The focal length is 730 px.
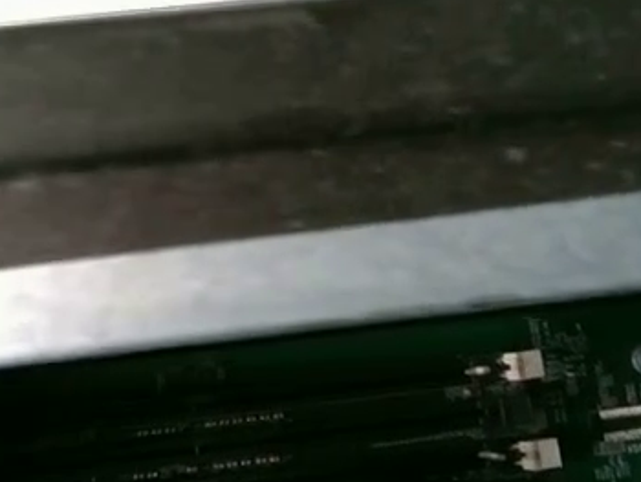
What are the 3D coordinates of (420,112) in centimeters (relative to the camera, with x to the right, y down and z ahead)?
(0.5, -0.7, 4.0)

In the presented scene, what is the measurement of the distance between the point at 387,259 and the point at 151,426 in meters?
0.152

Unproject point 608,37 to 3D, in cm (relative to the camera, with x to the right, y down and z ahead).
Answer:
(1.6, -1.2, 4.3)

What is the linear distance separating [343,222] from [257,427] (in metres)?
0.149

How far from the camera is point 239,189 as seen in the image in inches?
1.57

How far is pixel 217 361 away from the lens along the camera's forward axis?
184mm

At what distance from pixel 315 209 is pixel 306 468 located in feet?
0.493

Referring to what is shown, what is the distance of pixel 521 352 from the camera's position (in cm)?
17.4

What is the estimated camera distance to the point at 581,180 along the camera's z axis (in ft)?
0.139

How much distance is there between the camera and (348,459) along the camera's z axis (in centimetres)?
18.0

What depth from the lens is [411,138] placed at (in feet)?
0.136

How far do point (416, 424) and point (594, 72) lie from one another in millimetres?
152

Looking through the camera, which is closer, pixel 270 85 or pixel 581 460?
pixel 270 85

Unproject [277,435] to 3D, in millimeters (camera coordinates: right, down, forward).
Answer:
(-11, 48, 180)

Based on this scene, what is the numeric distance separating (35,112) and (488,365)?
0.533 ft

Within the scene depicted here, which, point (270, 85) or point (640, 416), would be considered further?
point (640, 416)

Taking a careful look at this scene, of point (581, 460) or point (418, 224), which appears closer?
point (418, 224)

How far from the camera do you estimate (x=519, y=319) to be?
7.69 inches

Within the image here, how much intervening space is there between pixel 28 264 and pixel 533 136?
0.096 feet

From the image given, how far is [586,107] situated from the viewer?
0.139ft

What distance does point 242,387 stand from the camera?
182mm
